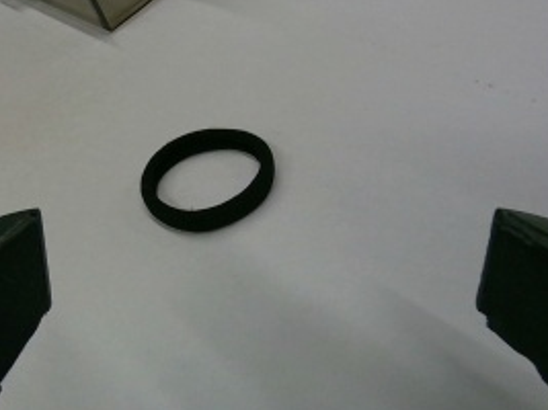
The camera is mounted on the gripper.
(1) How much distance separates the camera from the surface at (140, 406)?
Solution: 12.1 centimeters
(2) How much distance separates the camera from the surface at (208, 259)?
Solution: 14.7 centimeters
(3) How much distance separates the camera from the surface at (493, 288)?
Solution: 9.0 centimeters
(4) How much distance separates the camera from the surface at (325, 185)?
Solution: 15.9 centimeters
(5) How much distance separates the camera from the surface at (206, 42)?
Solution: 22.4 centimeters
